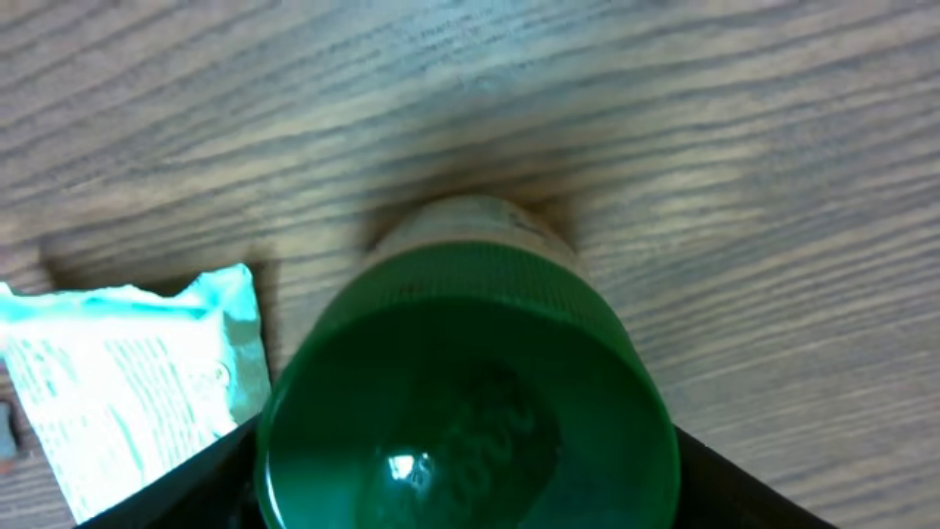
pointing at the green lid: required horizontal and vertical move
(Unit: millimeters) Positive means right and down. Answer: (0, -23)
